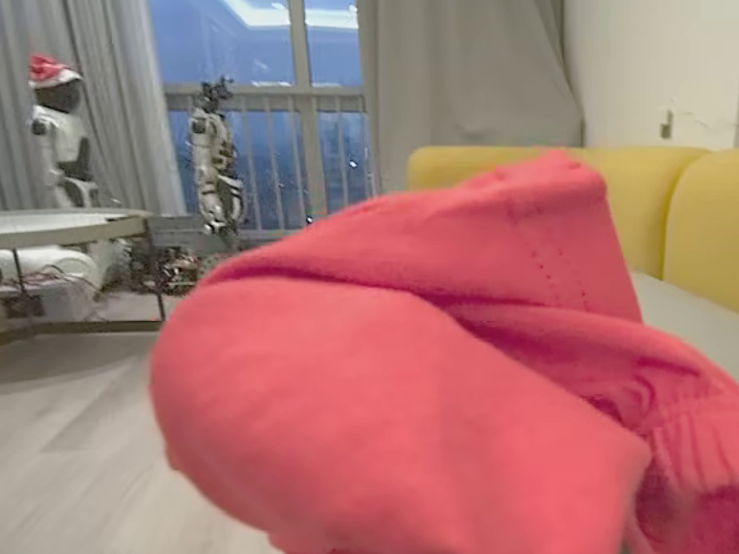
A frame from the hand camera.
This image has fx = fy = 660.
More than 1 meter between the camera and the low round table at (5, 232)? (Y/N)
Y
What's the distance between the low round table at (5, 232) and the surface at (171, 227)?
1.36 meters
What depth does the camera see the surface at (65, 284) at?
3.03 meters
Estimate how far from the lens the surface at (257, 223) is.
4.07 meters
How distant is the surface at (65, 284) from the surface at (713, 117)?
2.54 meters
how far away is the surface at (49, 501) from the camera in this shot
1.49 meters
which is deeper the surface at (115, 112) or the surface at (713, 117)
The surface at (115, 112)
what's the real distance the surface at (49, 501) to the surface at (99, 278)
2.05 meters
